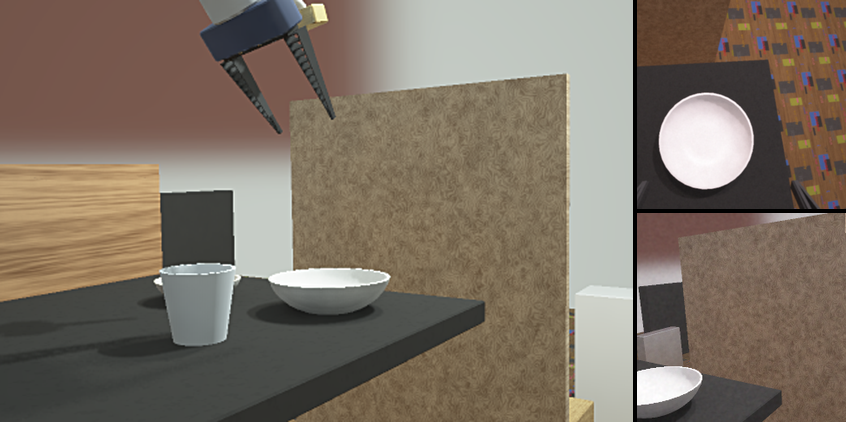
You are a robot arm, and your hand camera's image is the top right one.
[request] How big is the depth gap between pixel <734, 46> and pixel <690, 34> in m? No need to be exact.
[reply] 0.50
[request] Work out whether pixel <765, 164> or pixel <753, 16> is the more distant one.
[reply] pixel <753, 16>
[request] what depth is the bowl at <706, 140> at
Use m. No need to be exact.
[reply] 0.34
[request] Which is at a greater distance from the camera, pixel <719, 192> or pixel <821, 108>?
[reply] pixel <821, 108>
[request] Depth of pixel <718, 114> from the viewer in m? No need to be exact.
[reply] 0.35
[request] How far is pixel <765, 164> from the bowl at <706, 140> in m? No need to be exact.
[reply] 0.12
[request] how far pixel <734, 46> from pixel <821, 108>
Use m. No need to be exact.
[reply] 0.79
